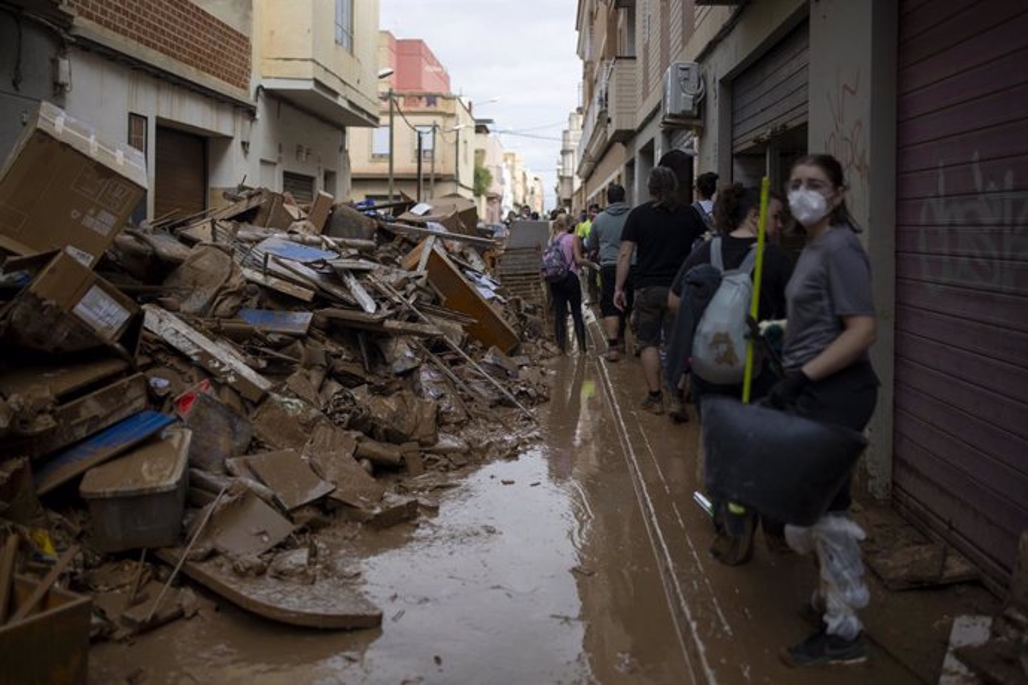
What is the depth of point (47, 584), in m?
2.979
